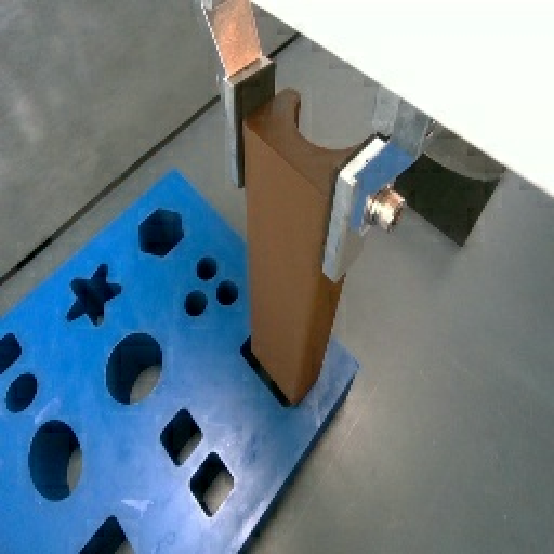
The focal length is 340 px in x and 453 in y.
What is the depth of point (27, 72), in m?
0.345
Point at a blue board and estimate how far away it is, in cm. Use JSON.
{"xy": [130, 368], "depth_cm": 29.0}
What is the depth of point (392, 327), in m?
0.319
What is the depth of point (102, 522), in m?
0.213
